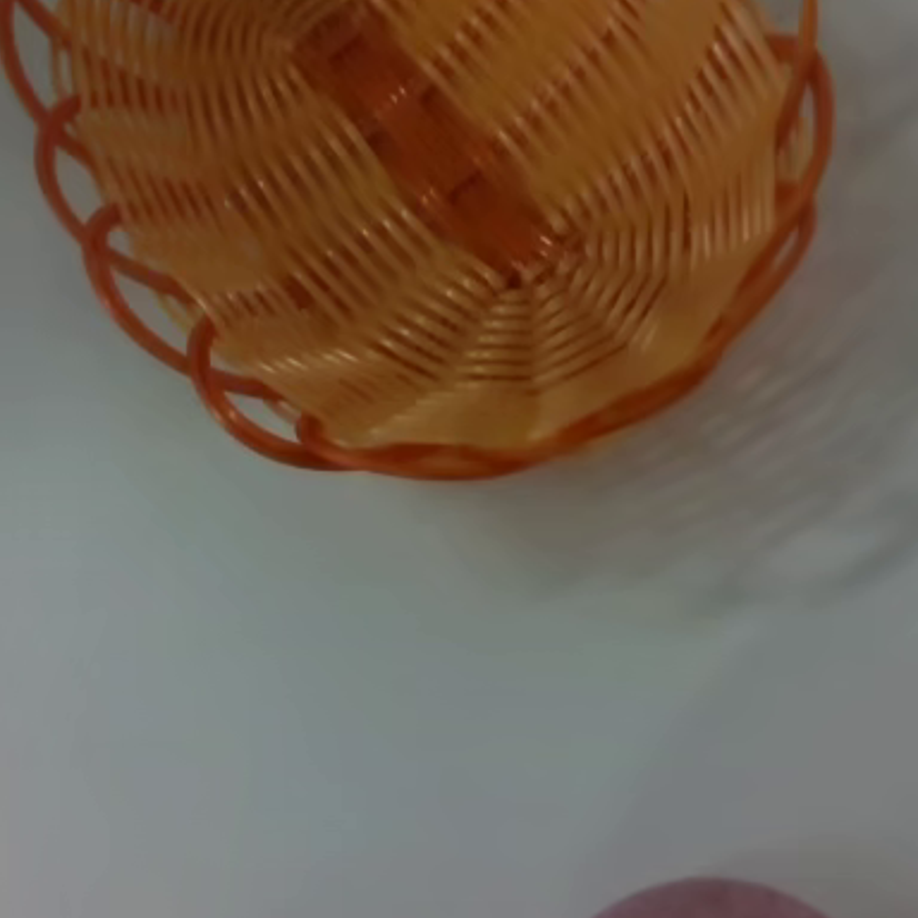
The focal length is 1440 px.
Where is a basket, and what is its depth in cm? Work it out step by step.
Position in the image: (450, 137)
Edges: (37, 164), (823, 164)
Span in pixels = 823 - 37 = 786 px
True span ≈ 16.5 cm
Distance from the camera = focal length · true span / span in pixels = 1440 · 16.5 / 786 = 30.2 cm
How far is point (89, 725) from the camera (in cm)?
26.8
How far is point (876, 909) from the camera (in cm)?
21.8
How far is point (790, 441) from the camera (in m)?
0.247
